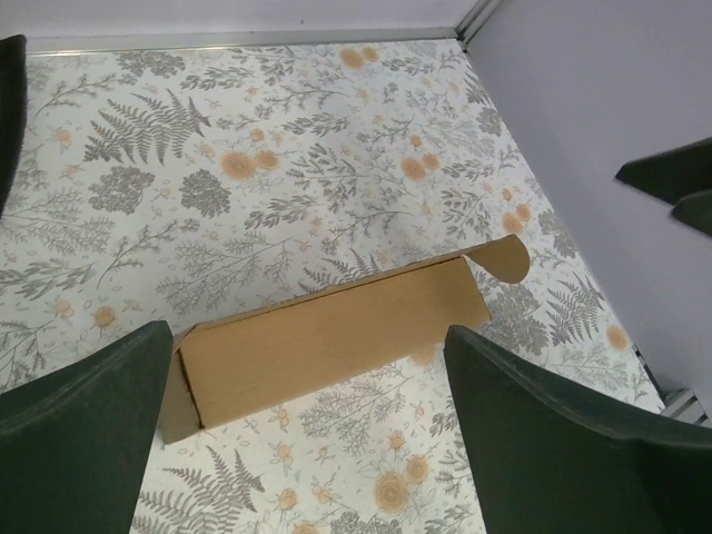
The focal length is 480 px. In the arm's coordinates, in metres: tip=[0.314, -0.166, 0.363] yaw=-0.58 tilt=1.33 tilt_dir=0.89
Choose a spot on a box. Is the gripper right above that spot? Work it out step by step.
Box: at (264, 356)
Spot straight below the gripper: (208, 413)
Offset right in the picture ~ 0.034 m
Offset up in the picture ~ 0.039 m
Picture right, in the arm's axes = (cos(yaw), sin(yaw)) = (cos(-0.58), sin(-0.58)) = (0.836, -0.548)
Picture up, in the arm's axes = (-sin(yaw), cos(yaw)) = (0.548, 0.836)
Move = offset right * picture right + offset up * picture up = 0.034 * (0.836, -0.548) + 0.039 * (0.548, 0.836) = (0.050, 0.014) m
Goal = tip + move = (0.314, -0.166) + (0.050, 0.014) = (0.364, -0.152) m
Distance to move = sqrt(0.050**2 + 0.014**2) = 0.052 m
Lined up (within 0.02 m)? 0.052 >= 0.02, so no
